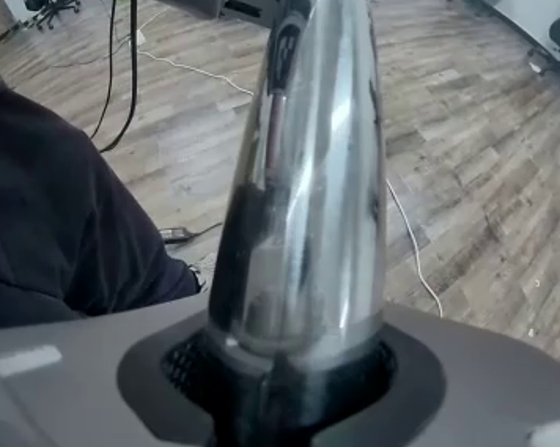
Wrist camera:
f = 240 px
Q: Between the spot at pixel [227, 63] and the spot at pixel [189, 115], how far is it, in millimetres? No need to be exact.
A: About 443 mm.
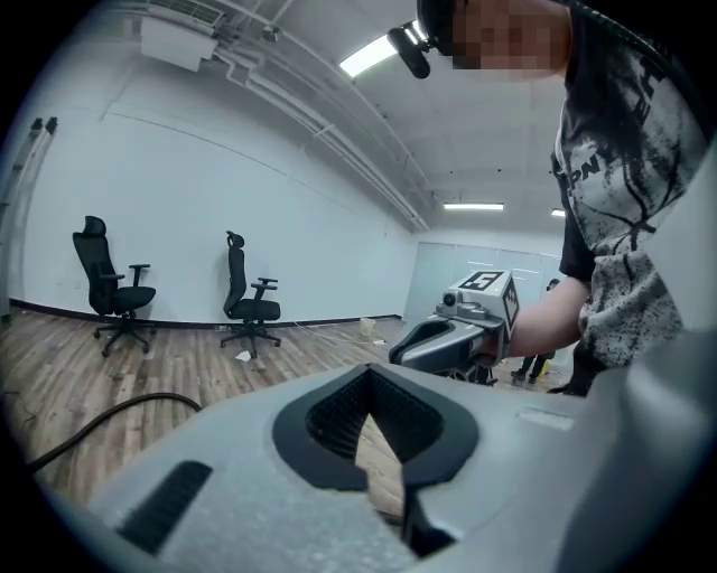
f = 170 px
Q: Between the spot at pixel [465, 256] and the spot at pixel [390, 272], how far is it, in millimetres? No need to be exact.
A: About 2006 mm.
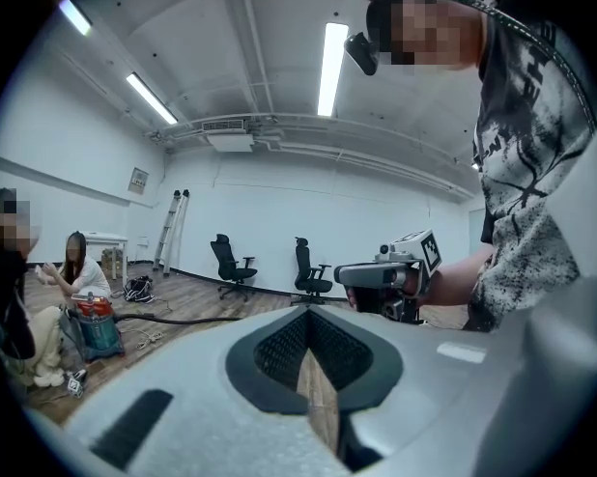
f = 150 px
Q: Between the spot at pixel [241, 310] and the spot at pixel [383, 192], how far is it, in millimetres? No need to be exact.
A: About 3392 mm.
